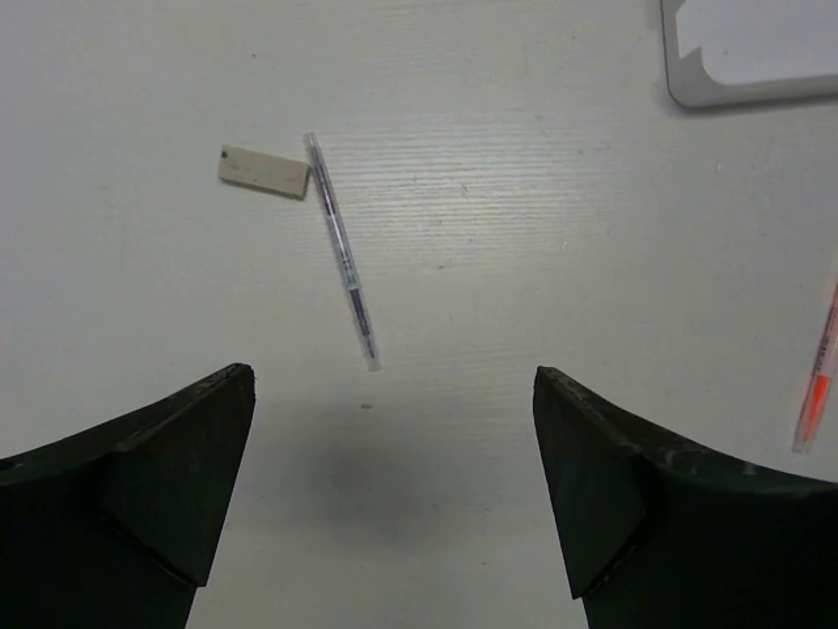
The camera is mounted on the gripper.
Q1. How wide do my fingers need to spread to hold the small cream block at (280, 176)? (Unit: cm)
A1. 2.1 cm.

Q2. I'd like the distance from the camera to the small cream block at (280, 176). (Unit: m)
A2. 0.314 m.

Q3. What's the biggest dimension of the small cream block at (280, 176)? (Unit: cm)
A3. 5.5 cm.

